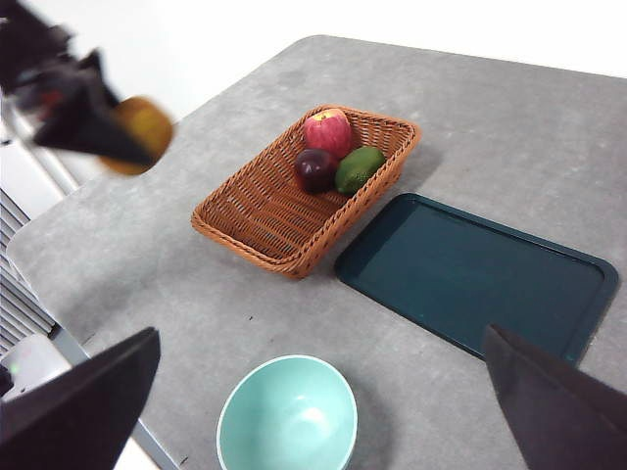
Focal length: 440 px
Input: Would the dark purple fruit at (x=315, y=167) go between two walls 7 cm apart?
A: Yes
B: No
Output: A: Yes
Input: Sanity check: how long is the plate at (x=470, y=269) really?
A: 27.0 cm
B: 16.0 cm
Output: A: 27.0 cm
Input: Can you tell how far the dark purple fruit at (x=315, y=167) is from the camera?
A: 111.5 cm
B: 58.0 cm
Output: B: 58.0 cm
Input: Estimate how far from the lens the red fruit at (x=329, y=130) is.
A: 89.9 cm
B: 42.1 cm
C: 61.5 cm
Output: C: 61.5 cm
